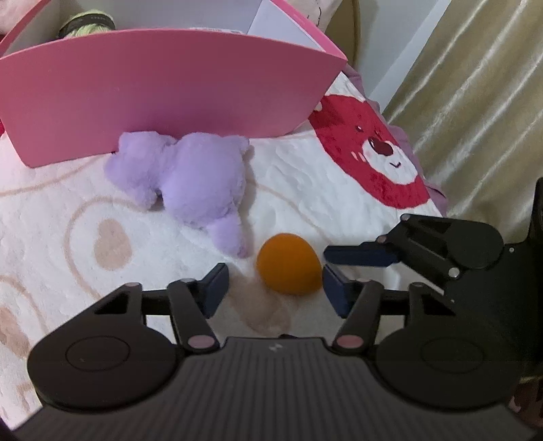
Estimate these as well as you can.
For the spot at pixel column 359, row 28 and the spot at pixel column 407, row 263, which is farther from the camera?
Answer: the spot at pixel column 359, row 28
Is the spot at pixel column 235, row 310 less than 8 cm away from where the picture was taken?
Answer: no
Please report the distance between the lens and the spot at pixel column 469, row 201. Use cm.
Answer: 52.2 cm
